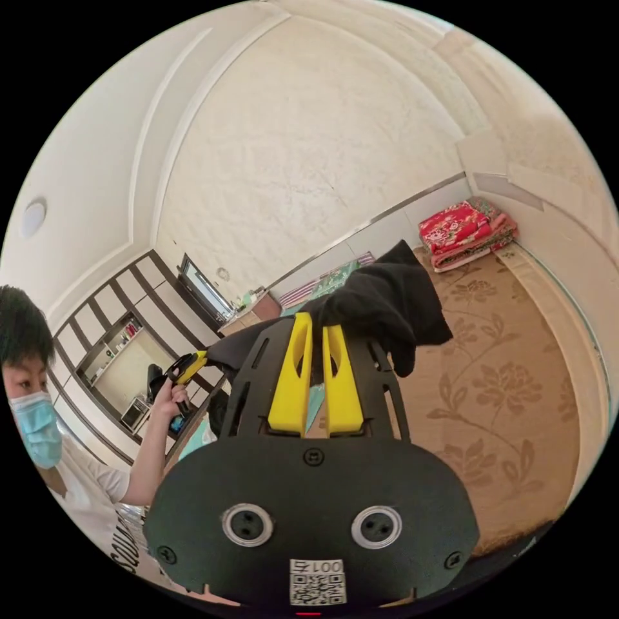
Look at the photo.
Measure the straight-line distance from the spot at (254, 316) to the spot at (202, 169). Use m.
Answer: 1.76 metres
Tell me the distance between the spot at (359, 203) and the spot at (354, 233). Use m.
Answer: 0.27 metres
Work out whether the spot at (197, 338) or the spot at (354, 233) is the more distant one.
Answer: the spot at (197, 338)
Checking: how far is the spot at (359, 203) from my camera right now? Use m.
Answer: 1.27 metres
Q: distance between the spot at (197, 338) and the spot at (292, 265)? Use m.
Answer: 2.39 metres
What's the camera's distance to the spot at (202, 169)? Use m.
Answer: 1.35 metres
